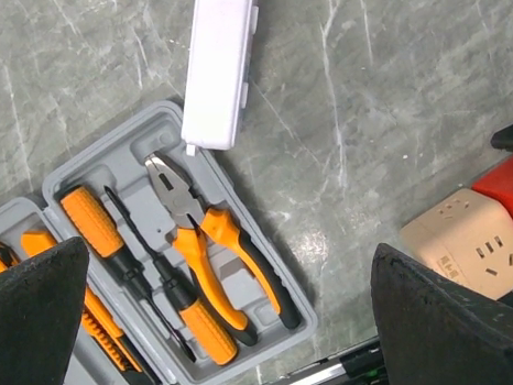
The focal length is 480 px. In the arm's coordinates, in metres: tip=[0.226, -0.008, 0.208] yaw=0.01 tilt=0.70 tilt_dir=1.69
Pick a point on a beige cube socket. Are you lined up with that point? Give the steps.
Beige cube socket: at (461, 238)
Spot straight below the gripper: (267, 165)
Error right in the picture ≈ 0.121 m
Error up in the picture ≈ -0.034 m
Picture right, in the arm's axes = (cos(yaw), sin(yaw)) = (cos(0.01), sin(0.01)) = (1.000, 0.010)
Picture up, in the arm's axes = (-sin(yaw), cos(yaw)) = (-0.010, 1.000)
Move = error right × picture right + error up × picture up = 0.121 × (1.000, 0.010) + (-0.034) × (-0.010, 1.000) = (0.121, -0.033) m
New position = tip + move = (0.226, -0.008) + (0.121, -0.033) = (0.347, -0.041) m
Length of the move = √(0.121² + (-0.033)²) = 0.125 m
Lined up (within 0.02 m)? 0.125 ≥ 0.02, so no
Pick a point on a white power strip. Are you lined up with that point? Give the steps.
White power strip: at (219, 7)
Spot straight below the gripper: (267, 165)
Error right in the picture ≈ -0.022 m
Error up in the picture ≈ 0.094 m
Picture right, in the arm's axes = (cos(yaw), sin(yaw)) = (cos(0.01), sin(0.01)) = (1.000, 0.010)
Picture up, in the arm's axes = (-sin(yaw), cos(yaw)) = (-0.010, 1.000)
Move = error right × picture right + error up × picture up = -0.022 × (1.000, 0.010) + 0.094 × (-0.010, 1.000) = (-0.023, 0.094) m
New position = tip + move = (0.226, -0.008) + (-0.023, 0.094) = (0.203, 0.086) m
Length of the move = √((-0.023)² + 0.094²) = 0.097 m
Lined up (within 0.02 m)? 0.097 ≥ 0.02, so no
